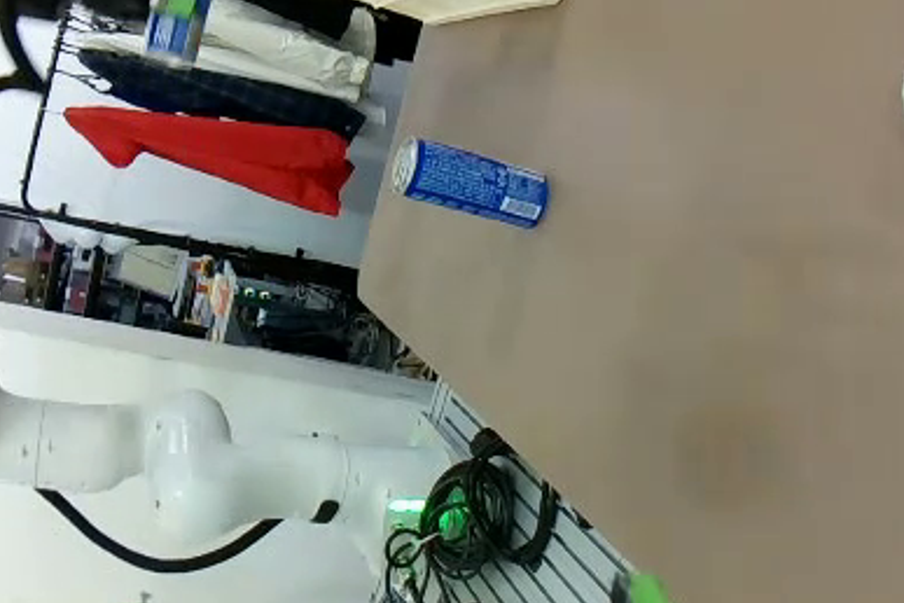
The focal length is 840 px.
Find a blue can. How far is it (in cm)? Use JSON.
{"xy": [435, 174], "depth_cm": 69.5}
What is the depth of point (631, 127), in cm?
62.4
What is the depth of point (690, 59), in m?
0.57
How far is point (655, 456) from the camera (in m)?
0.54
